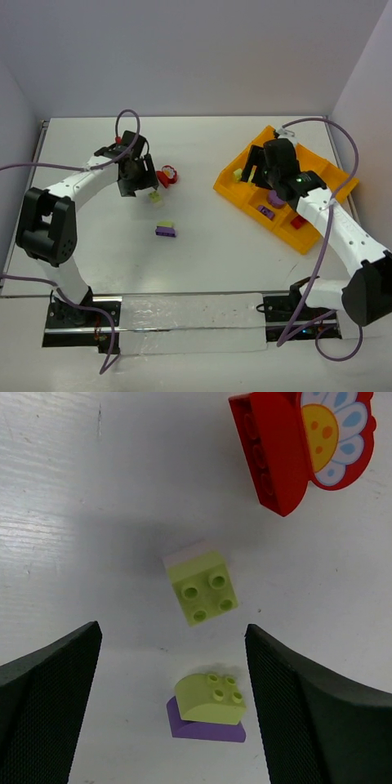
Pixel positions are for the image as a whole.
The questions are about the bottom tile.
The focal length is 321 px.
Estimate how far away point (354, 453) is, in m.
0.165
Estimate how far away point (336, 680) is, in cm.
8.5
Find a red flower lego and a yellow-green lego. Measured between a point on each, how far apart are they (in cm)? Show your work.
Red flower lego: pixel (296, 441), depth ≈ 15.7 cm
Yellow-green lego: pixel (200, 588), depth ≈ 17.5 cm
Gap in the image plane ≈ 8.6 cm
Depth gap = 17.5 - 15.7 = 1.8 cm
Straight-line distance = √(gap in the image plane² + depth gap²) = √(8.6² + 1.8²) = 8.8 cm
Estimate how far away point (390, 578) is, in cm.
25.0
